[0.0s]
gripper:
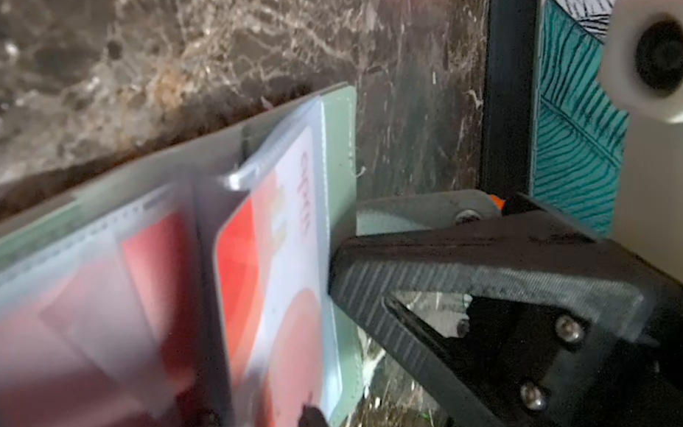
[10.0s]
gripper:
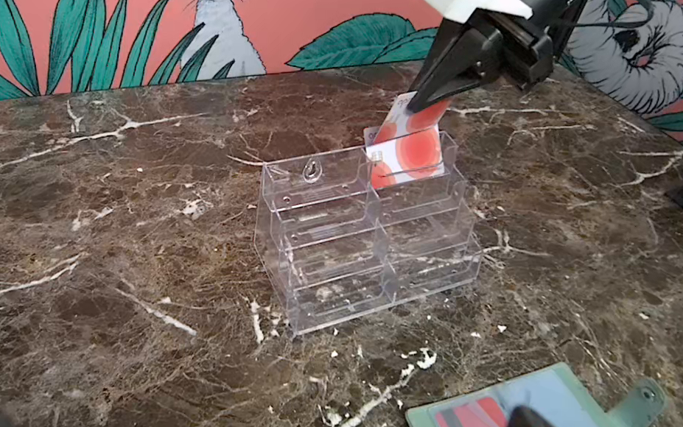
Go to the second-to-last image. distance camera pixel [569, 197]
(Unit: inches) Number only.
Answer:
25.4
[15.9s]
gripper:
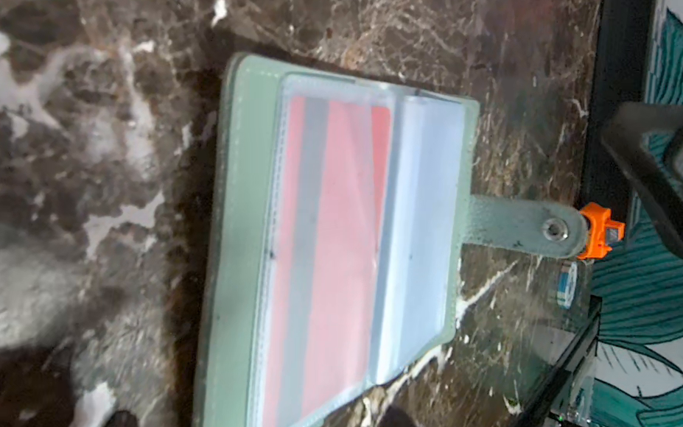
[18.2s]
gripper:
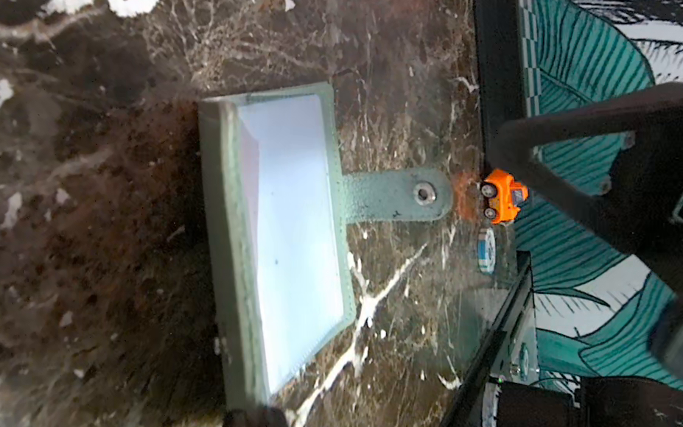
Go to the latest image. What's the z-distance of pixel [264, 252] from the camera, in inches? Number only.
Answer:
6.7
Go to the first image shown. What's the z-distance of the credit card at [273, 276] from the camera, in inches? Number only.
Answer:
4.3
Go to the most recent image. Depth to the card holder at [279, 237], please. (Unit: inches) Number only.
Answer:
7.1
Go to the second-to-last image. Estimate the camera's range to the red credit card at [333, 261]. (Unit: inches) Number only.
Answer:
6.0
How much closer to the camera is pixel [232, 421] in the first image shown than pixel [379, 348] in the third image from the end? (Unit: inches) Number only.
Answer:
13.9
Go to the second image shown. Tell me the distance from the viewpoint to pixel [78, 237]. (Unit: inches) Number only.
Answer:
17.8
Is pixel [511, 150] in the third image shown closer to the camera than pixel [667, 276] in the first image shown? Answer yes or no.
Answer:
No
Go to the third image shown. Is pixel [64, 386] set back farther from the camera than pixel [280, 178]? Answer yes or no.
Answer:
No
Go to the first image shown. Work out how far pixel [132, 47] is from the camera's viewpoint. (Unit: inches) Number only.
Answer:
3.0
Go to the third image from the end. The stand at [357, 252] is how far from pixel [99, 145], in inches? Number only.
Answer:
12.6
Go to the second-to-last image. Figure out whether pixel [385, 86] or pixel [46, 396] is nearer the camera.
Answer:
pixel [46, 396]
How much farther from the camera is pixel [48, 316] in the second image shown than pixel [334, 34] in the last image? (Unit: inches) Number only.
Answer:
6.0
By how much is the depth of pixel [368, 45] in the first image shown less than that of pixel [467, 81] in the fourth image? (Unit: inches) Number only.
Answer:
11.2
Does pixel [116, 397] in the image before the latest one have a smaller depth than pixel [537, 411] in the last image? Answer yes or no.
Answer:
Yes
